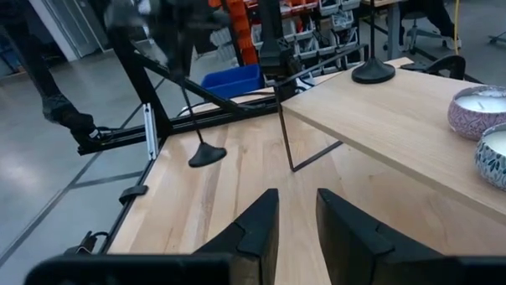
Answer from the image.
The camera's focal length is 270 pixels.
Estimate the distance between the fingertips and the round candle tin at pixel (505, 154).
approx 19.4 centimeters

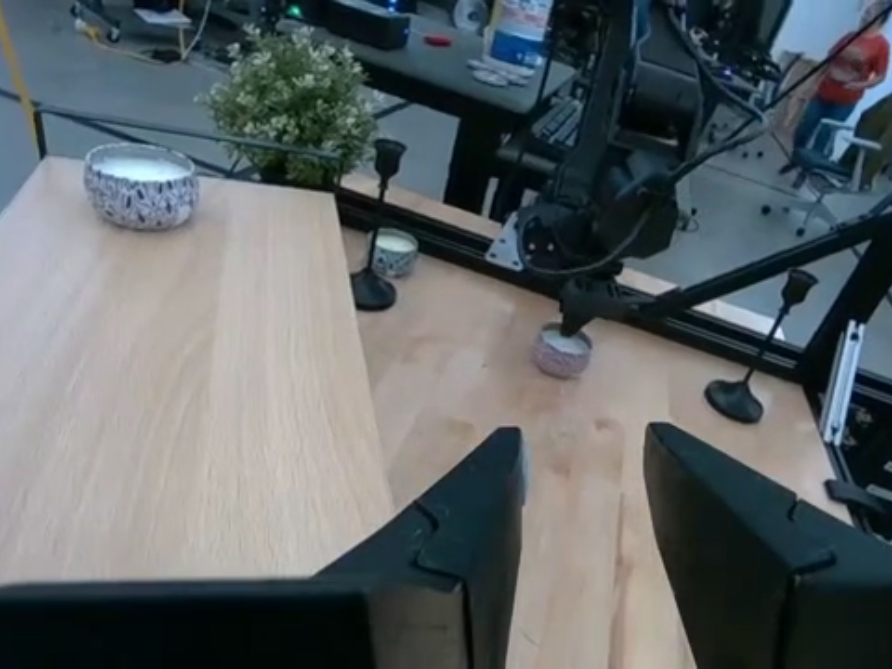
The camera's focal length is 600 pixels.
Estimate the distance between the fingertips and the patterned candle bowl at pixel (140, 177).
approx 36.7 centimeters

